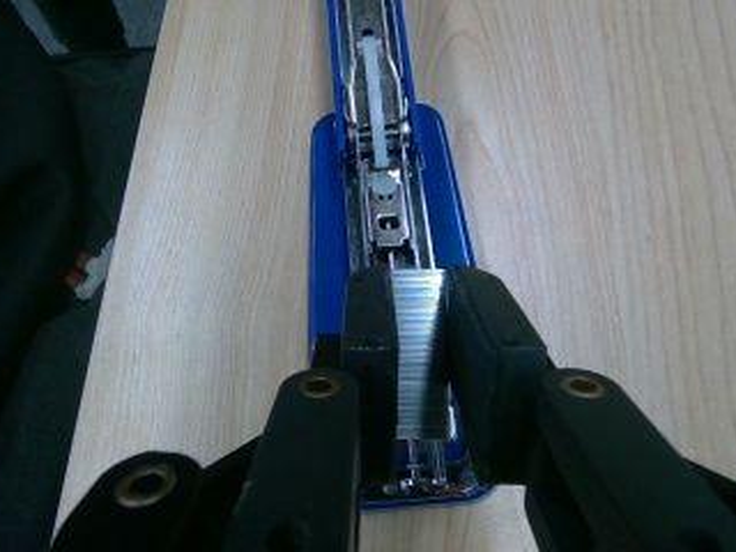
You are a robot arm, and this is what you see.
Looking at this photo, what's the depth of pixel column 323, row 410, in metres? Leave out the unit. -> 0.065
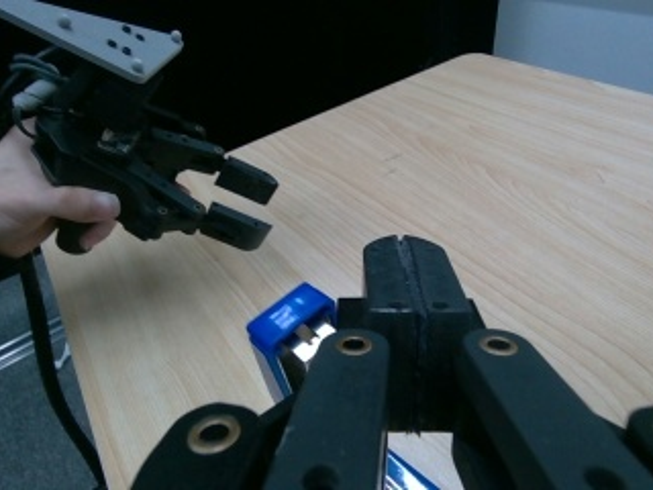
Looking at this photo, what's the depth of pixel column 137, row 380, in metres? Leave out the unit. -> 0.288
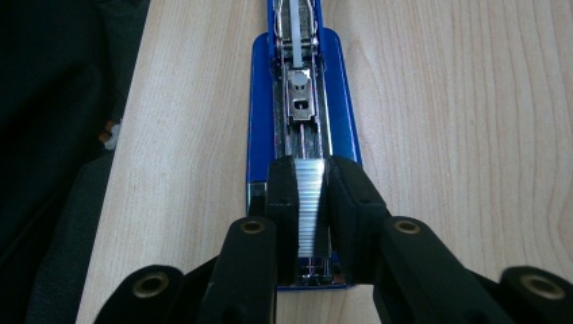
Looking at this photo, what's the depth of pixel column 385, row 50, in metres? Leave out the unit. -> 0.165
